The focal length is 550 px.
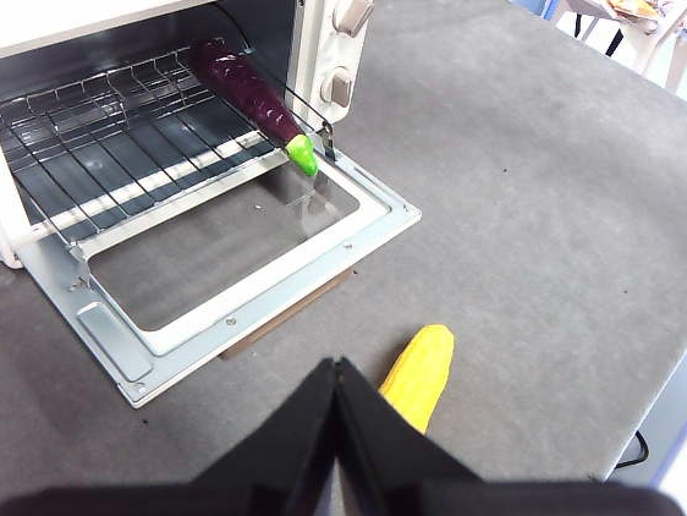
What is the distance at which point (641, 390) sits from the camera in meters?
0.476

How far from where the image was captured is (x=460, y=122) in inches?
27.02

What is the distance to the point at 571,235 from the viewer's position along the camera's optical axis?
0.588 metres

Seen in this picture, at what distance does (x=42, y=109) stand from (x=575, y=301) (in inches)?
21.05

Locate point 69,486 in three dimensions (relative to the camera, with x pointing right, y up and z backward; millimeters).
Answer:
(-177, -147, -354)

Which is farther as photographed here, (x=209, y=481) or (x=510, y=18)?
(x=510, y=18)

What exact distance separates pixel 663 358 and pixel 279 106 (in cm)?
40.5

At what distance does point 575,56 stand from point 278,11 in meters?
0.539

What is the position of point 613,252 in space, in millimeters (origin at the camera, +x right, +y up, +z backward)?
(278, 6, -582)

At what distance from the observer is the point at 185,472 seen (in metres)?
0.372

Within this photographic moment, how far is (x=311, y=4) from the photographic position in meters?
0.457

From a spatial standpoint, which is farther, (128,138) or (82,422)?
(128,138)

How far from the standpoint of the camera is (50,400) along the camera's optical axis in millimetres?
387

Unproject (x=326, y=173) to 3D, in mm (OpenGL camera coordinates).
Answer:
(-16, 81, -526)

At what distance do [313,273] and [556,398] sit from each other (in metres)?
0.224

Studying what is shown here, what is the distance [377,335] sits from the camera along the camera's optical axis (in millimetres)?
467

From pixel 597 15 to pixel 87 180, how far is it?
1.813 metres

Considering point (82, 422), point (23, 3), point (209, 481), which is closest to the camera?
point (209, 481)

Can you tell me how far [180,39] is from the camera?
0.597 m

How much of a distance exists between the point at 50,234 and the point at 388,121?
1.294 feet

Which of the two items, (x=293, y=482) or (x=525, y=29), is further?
(x=525, y=29)

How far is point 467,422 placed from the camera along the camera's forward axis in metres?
0.430

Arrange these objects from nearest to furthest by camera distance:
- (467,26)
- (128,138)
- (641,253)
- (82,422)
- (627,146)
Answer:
(82,422) < (128,138) < (641,253) < (627,146) < (467,26)
